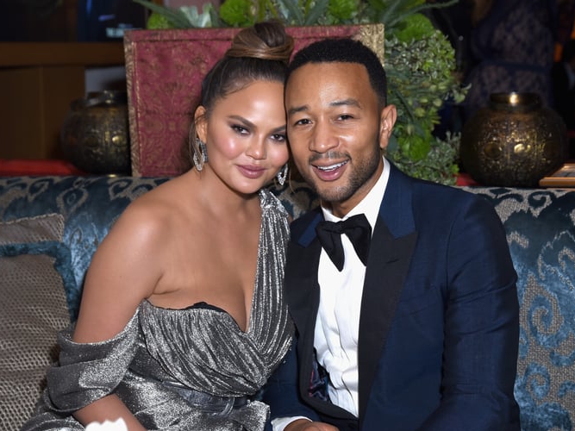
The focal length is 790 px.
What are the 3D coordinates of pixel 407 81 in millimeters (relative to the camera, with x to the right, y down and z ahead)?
(352, -394, 2333)

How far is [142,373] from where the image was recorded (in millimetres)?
1938

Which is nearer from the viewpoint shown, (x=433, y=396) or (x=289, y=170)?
(x=433, y=396)

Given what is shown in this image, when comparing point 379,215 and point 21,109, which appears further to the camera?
point 21,109

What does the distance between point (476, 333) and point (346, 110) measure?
578 millimetres

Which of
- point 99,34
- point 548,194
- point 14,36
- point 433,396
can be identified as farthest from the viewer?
point 99,34

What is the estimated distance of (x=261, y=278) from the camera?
2061 mm

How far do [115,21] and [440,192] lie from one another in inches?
170

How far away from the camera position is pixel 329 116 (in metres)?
1.84

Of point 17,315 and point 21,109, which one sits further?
point 21,109

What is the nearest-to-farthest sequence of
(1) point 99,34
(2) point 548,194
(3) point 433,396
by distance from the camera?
(3) point 433,396 → (2) point 548,194 → (1) point 99,34

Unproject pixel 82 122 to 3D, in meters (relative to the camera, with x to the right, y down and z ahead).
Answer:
(-0.71, -0.32, 2.77)

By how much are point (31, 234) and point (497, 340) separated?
1.35 meters

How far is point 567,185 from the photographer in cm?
230

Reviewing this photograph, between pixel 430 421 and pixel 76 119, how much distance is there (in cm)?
171

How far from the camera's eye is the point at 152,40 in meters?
2.58

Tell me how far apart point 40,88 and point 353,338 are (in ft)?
12.1

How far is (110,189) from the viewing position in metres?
2.53

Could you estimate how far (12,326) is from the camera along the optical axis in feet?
6.74

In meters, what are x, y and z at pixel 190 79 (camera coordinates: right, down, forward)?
(-0.31, -0.44, 2.57)

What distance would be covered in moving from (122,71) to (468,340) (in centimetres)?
501

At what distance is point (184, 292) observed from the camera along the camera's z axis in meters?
1.93

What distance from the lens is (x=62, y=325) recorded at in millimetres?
2153
